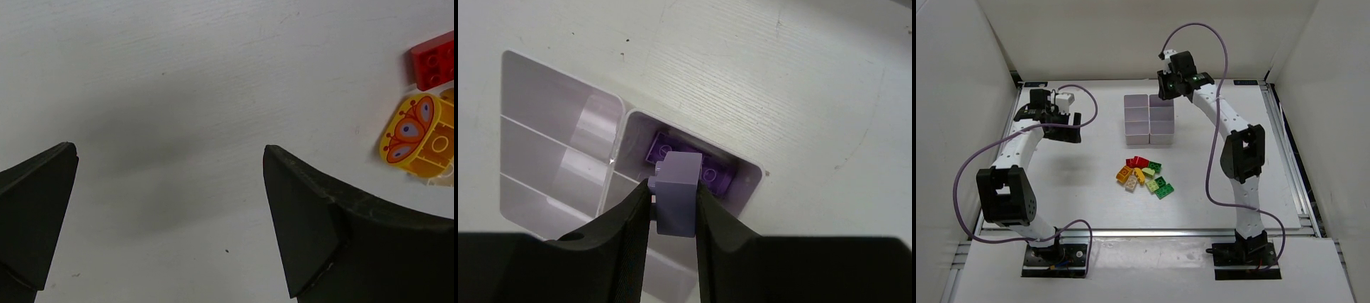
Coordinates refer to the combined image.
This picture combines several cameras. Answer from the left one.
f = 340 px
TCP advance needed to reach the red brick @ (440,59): 11.6 centimeters
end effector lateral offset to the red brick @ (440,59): 20.4 centimeters right
